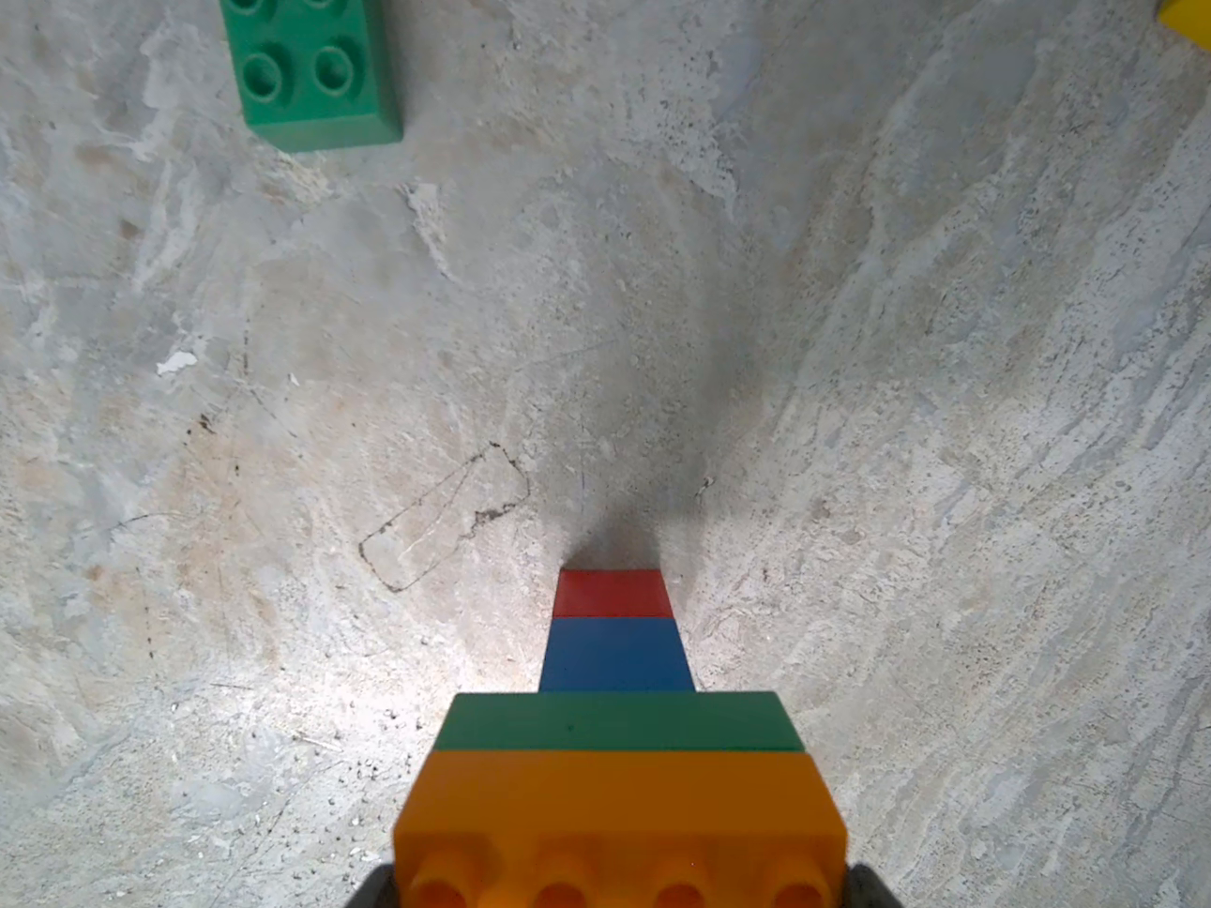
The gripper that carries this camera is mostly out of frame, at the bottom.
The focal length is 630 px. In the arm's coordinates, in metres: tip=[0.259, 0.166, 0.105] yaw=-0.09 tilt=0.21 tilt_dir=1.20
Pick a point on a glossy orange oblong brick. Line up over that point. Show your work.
Glossy orange oblong brick: pixel (627, 885)
Where the gripper would land: (619, 905)
Error right in the picture: about 0.001 m
Error up in the picture: about 0.008 m
Picture right, in the arm's axes = (cos(yaw), sin(yaw)) = (cos(-0.09), sin(-0.09)) = (0.996, -0.090)
Picture up, in the arm's axes = (-sin(yaw), cos(yaw)) = (0.090, 0.996)
Move = error right * picture right + error up * picture up = 0.001 * (0.996, -0.090) + 0.008 * (0.090, 0.996) = (0.002, 0.008) m
New position = tip + move = (0.259, 0.166) + (0.002, 0.008) = (0.261, 0.174) m
Length of the move = sqrt(0.002^2 + 0.008^2) = 0.008 m
Lined up before moving (within 0.02 m)? 0.008 < 0.02, so yes
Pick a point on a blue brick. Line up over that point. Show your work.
Blue brick: pixel (608, 655)
Where the gripper would land: (619, 905)
Error right in the picture: about 0.001 m
Error up in the picture: about 0.013 m
Picture right, in the arm's axes = (cos(yaw), sin(yaw)) = (cos(-0.09), sin(-0.09)) = (0.996, -0.090)
Picture up, in the arm's axes = (-sin(yaw), cos(yaw)) = (0.090, 0.996)
Move = error right * picture right + error up * picture up = 0.001 * (0.996, -0.090) + 0.013 * (0.090, 0.996) = (0.002, 0.013) m
New position = tip + move = (0.259, 0.166) + (0.002, 0.013) = (0.261, 0.179) m
Length of the move = sqrt(0.002^2 + 0.013^2) = 0.013 m
Lined up before moving (within 0.02 m)? 0.013 < 0.02, so yes
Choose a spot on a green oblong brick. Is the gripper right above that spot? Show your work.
Green oblong brick: pixel (495, 721)
Where the gripper would land: (619, 905)
Error right in the picture: about -0.020 m
Error up in the picture: about 0.019 m
Picture right, in the arm's axes = (cos(yaw), sin(yaw)) = (cos(-0.09), sin(-0.09)) = (0.996, -0.090)
Picture up, in the arm's axes = (-sin(yaw), cos(yaw)) = (0.090, 0.996)
Move = error right * picture right + error up * picture up = -0.020 * (0.996, -0.090) + 0.019 * (0.090, 0.996) = (-0.018, 0.021) m
New position = tip + move = (0.259, 0.166) + (-0.018, 0.021) = (0.241, 0.187) m
Length of the move = sqrt((-0.018)^2 + 0.021^2) = 0.028 m
Lined up (within 0.02 m)? 0.028 >= 0.02, so no
